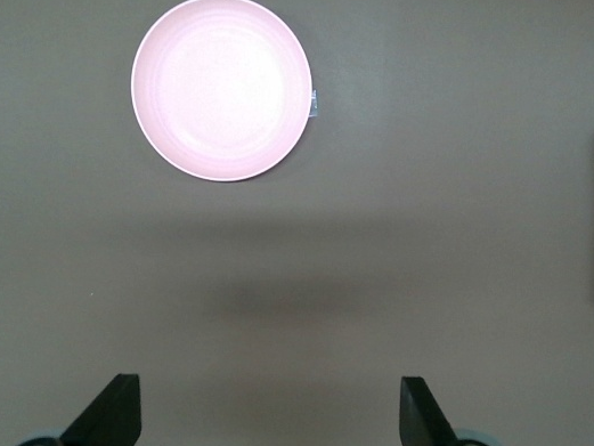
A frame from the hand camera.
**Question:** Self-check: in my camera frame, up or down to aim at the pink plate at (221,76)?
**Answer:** up

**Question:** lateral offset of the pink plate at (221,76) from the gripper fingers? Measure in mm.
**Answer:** left 79 mm

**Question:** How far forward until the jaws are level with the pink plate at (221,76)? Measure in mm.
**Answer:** 352 mm

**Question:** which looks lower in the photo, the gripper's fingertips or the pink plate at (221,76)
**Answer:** the gripper's fingertips

